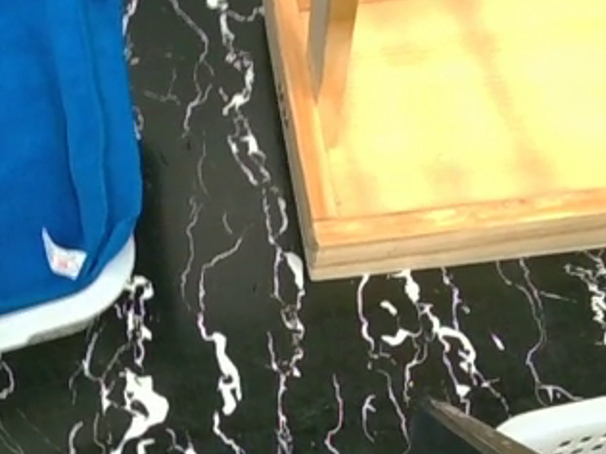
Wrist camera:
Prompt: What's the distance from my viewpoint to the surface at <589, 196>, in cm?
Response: 46.6cm.

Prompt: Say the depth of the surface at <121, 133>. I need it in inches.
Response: 15.7in.

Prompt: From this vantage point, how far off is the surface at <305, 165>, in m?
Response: 0.466m.

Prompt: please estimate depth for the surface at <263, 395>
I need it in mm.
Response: 447mm.

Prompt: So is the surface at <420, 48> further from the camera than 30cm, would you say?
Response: Yes.

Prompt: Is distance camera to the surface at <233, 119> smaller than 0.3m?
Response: No.

